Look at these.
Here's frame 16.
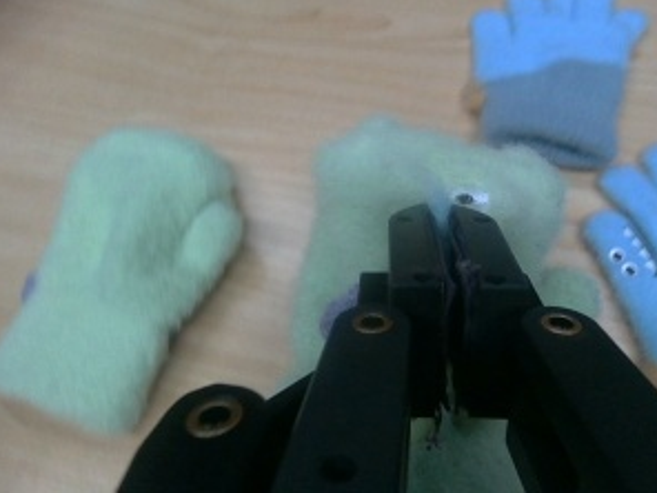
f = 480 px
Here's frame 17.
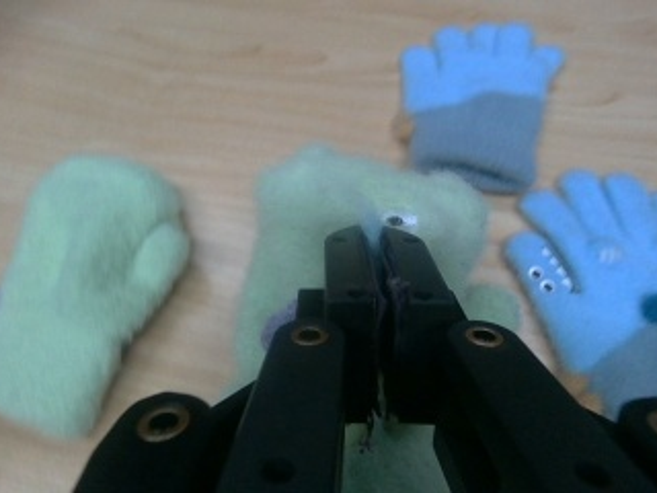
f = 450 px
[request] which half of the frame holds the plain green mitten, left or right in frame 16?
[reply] left
